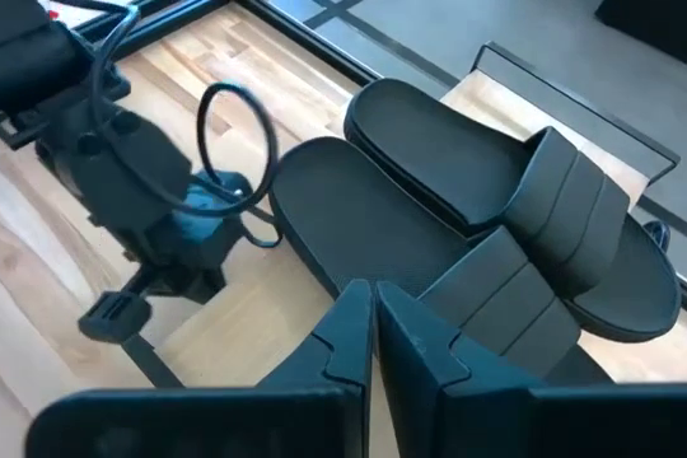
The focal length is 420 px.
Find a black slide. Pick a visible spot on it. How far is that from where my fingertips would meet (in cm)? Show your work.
Where the fingertips would meet: at (383, 298), depth: about 10.9 cm
Black slide: at (490, 180), depth: about 32.5 cm
Forward = object depth - fingertip depth = 32.5 - 10.9 = 21.6 cm
Right of the fingertips: about 10.5 cm
Down from the fingertips: about -5.5 cm
Total distance = sqrt(forward^2 + right^2 + down^2) = sqrt(21.6^2 + 10.5^2 + (-5.5)^2) = 24.6 cm
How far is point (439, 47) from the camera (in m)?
2.054
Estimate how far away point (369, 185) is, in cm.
30.7
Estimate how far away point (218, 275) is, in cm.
38.0
